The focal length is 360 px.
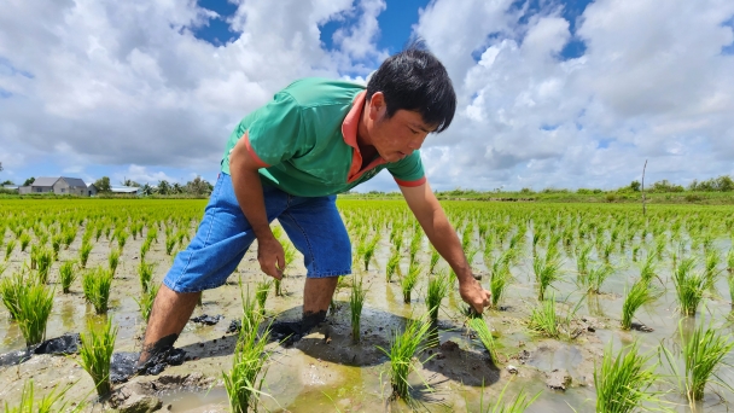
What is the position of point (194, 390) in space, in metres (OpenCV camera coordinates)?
(-0.75, 0.80, 1.59)

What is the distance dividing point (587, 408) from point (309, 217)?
1667 millimetres

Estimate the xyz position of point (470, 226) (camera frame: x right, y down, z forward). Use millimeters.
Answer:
(2089, 403, 7387)

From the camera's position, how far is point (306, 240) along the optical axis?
2.26m

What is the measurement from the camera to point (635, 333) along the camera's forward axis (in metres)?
2.31

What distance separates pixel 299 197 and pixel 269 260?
19.6 inches

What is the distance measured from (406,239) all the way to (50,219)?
27.8 feet

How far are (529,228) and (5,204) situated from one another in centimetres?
2218

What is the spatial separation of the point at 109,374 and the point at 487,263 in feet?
13.4

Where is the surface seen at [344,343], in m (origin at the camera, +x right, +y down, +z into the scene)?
(-0.13, 0.79, 2.09)

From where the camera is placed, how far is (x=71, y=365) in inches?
68.5

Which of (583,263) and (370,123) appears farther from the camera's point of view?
(583,263)

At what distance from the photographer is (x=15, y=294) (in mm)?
2018

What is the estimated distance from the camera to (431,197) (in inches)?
82.9

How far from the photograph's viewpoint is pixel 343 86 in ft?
5.63

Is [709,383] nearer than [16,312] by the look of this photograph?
Yes

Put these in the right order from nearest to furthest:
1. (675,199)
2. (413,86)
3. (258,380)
1. (413,86)
2. (258,380)
3. (675,199)

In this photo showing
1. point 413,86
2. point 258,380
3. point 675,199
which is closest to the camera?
point 413,86

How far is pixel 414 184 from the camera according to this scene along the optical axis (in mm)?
2090

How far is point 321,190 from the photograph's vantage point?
2.04m

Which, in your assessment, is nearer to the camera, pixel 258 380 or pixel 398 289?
pixel 258 380

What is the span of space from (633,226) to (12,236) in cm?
1292

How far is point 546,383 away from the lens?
1.68 metres
